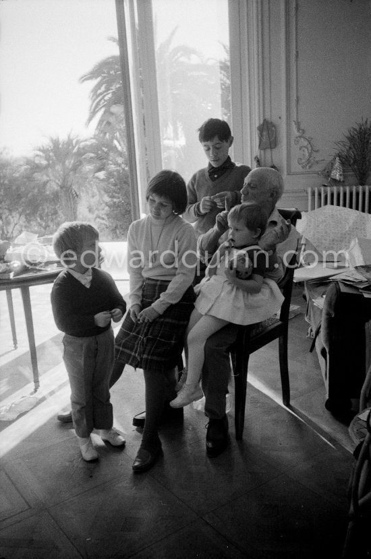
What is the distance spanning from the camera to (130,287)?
2.24 meters

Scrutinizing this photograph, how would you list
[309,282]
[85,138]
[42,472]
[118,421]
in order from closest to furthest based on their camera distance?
[42,472] → [118,421] → [309,282] → [85,138]

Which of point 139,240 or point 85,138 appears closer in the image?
point 139,240

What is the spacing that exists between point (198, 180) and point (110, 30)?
9.37 feet

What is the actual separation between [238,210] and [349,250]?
1213 millimetres

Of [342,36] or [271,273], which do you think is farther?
[342,36]

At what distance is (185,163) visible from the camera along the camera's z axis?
16.6ft

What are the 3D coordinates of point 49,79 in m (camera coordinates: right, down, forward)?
(-1.36, -2.00, 4.70)

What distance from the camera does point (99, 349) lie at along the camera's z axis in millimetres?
1978

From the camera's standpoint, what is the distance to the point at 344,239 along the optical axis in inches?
139

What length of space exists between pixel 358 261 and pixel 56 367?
6.57ft

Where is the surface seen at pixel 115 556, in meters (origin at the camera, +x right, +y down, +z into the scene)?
(-0.22, 0.87, 1.48)

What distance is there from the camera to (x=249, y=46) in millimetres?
5031

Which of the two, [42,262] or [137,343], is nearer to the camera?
[137,343]

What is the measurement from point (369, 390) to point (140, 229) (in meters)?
1.21

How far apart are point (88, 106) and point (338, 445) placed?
407 cm

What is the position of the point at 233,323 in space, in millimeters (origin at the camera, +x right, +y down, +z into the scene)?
(210, 192, 2037)

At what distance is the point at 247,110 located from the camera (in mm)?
5152

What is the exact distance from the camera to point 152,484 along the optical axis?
1824 millimetres

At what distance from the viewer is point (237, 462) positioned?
6.41ft

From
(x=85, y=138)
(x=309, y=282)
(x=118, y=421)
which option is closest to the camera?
(x=118, y=421)

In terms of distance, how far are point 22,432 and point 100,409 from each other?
49 centimetres

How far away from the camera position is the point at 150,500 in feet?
5.68
